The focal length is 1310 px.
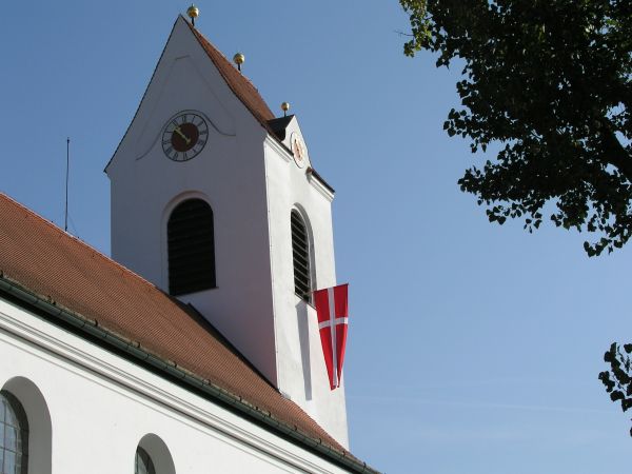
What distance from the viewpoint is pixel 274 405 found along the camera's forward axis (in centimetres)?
2266

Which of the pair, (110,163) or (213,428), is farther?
(110,163)

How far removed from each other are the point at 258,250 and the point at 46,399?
1098 cm

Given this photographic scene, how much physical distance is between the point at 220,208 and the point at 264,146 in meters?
1.55

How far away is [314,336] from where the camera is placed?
87.3ft

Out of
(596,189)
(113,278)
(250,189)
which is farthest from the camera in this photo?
(250,189)

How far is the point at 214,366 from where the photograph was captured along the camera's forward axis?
2136cm

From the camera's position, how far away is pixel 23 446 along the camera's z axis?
15.3m

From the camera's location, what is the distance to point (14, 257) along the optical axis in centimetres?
1741

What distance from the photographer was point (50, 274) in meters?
18.2

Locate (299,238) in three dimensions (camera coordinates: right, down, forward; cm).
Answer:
(-35, 3, 2795)

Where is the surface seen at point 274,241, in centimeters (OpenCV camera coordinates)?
(-83, 9, 2606)

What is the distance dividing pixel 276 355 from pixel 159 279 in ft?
10.3

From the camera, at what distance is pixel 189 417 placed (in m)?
18.4

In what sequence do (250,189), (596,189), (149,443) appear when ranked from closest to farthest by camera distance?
(596,189), (149,443), (250,189)

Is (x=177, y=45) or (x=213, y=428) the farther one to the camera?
(x=177, y=45)

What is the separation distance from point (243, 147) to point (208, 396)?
927cm

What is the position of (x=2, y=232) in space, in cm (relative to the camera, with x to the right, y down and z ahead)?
(-443, -7, 1848)

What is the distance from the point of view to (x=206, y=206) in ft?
88.9

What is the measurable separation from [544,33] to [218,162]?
598 inches

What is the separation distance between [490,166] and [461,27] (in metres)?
1.43

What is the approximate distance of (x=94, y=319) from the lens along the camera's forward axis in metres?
17.0
